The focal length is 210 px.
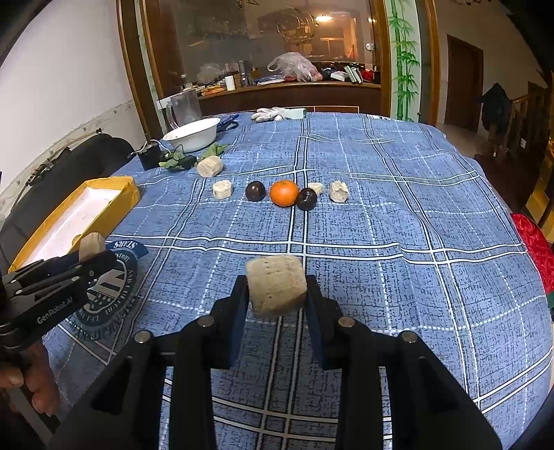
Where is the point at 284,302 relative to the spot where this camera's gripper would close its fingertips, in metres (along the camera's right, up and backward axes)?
(0.004, 0.000, 0.027)

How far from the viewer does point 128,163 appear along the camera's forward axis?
513 millimetres

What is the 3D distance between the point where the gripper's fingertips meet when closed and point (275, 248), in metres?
0.086

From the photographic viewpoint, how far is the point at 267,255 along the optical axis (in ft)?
0.684

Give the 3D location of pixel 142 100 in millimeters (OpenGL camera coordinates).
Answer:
(-905, 882, -1060)

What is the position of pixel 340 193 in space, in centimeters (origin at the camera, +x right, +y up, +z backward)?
(7.9, 4.2, -24.5)

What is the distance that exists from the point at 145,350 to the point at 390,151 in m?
0.441

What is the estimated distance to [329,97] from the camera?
0.781 meters

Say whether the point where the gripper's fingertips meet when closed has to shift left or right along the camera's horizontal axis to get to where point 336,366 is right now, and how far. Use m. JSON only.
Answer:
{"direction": "right", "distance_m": 0.021}

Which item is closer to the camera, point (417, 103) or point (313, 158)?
point (313, 158)

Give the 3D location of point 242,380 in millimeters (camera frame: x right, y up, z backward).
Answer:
(-22, -107, -121)

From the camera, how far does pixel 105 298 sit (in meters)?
0.182

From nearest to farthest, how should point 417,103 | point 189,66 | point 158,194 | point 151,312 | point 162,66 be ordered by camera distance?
point 151,312 → point 158,194 → point 417,103 → point 162,66 → point 189,66

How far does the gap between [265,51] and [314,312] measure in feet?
3.936

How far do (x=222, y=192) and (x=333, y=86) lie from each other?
79.1cm

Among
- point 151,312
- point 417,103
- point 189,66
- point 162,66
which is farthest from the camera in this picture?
point 189,66

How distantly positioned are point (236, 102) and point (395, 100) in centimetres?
80.1

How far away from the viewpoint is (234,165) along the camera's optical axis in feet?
1.205

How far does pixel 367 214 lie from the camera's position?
9.11 inches

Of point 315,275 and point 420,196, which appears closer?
point 315,275

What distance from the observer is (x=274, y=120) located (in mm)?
537

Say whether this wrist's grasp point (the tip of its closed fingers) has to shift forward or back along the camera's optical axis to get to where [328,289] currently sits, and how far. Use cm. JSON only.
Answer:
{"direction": "forward", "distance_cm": 4.0}

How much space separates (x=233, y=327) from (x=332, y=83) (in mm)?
966

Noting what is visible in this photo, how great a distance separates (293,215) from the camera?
248 millimetres

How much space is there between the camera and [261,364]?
0.425 ft

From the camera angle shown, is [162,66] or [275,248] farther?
[162,66]

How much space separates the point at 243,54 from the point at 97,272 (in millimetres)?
1224
